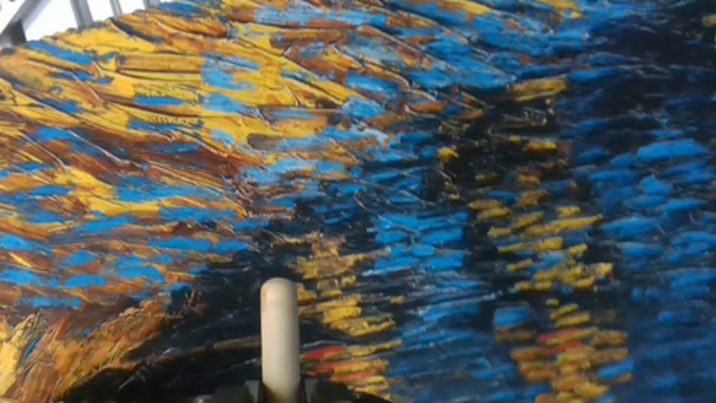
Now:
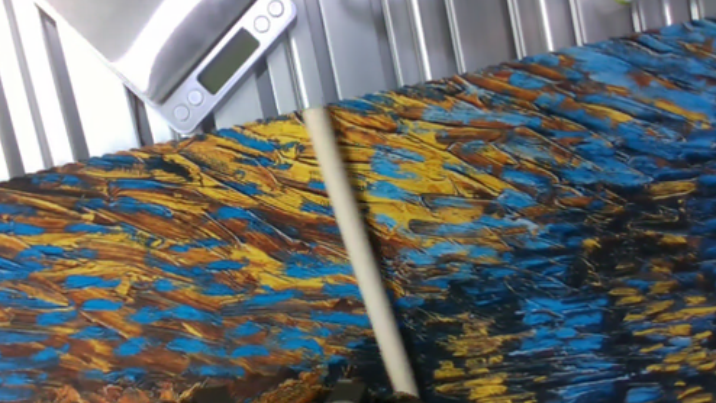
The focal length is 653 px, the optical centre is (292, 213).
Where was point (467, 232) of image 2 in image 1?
[311, 146]
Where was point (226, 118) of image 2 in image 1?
[35, 28]
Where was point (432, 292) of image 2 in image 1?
[277, 211]
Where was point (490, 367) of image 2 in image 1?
[343, 288]
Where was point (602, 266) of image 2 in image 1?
[460, 177]
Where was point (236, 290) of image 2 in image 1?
[65, 217]
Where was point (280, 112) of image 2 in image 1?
[95, 19]
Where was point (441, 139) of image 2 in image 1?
[276, 43]
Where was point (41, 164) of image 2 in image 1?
out of view
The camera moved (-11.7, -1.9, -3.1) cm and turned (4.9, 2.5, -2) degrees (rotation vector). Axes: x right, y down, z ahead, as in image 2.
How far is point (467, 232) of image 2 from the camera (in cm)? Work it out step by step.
In image 1: (311, 146)
Lens distortion: small
With the camera's turn undone = (311, 146) rotated by (-4.9, -2.5, 2) degrees = (284, 202)
Parallax in x = 284 - 467 = -183 px
Pixels from centre = 284 - 292 = -8 px
Depth = (focal length × move right - pixels from centre × move ahead) / parallax = (653 × (-11.7) - (-8) × (-3.1)) / (-183) = (-7640.1 - 24.8) / (-183) = -7664.9 / (-183) = 41.9 cm
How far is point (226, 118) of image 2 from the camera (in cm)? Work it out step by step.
In image 1: (35, 28)
Lens distortion: small
With the camera's turn undone = (35, 28) rotated by (-4.9, -2.5, 2) degrees = (13, 75)
Parallax in x = 13 - 226 = -213 px
Pixels from centre = 13 - 292 = -279 px
Depth = (focal length × move right - pixels from centre × move ahead) / parallax = (653 × (-11.7) - (-279) × (-3.1)) / (-213) = (-7640.1 - 864.9) / (-213) = -8505 / (-213) = 39.9 cm
